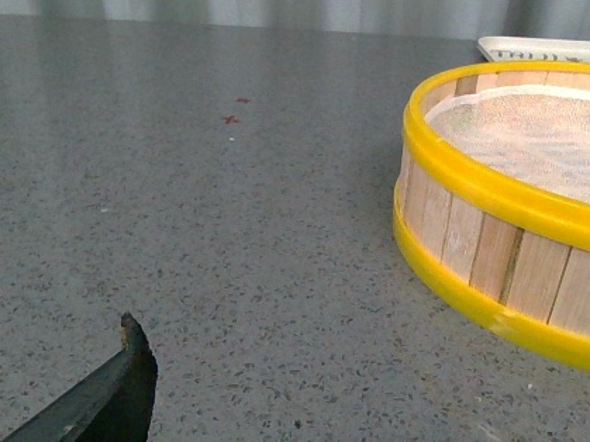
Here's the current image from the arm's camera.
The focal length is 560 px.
> Work out how far point (242, 113) is from the camera's viewpoint.
around 45.8cm
> distance from camera to point (490, 324)?
around 22.6cm
> Depth of point (414, 272) from the viewer?
around 26.3cm
> Report the point-to-point distance between point (490, 324) and point (578, 71).
around 21.4cm
> quick check: point (299, 133) or point (514, 368) closer to cam?
point (514, 368)
> What's the length of the vector from point (514, 368) to point (414, 272)?
around 6.7cm
> Estimate how far point (299, 133) lies from point (242, 113) in the physical scene.
around 6.2cm
